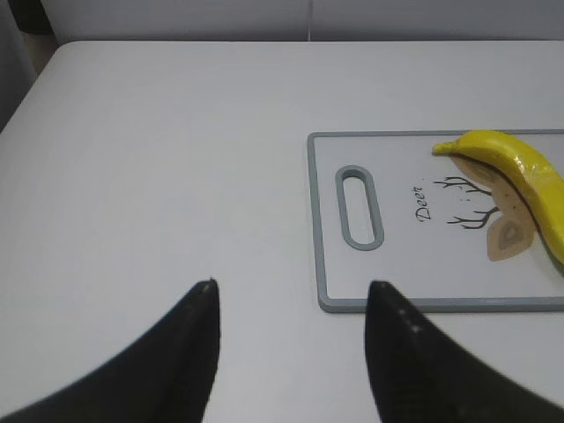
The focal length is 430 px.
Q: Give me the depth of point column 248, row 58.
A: 64.7 cm
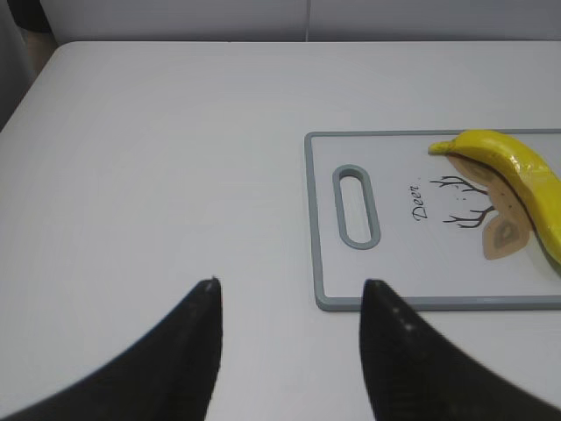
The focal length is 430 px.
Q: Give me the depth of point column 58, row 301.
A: 38.2 cm
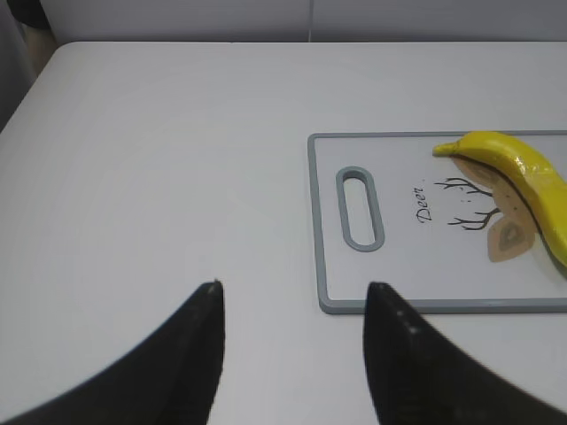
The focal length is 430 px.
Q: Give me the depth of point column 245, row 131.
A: 53.7 cm
